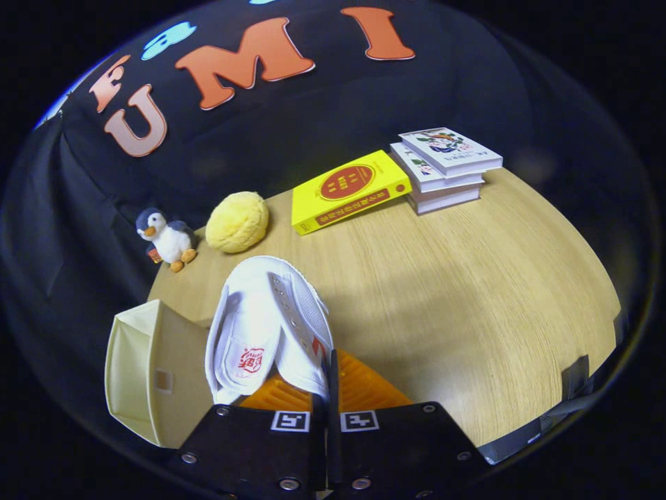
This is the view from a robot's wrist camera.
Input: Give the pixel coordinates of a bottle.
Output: No bottle in view, so I can't say.
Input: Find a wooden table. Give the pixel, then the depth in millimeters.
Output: [470, 291], 286 mm
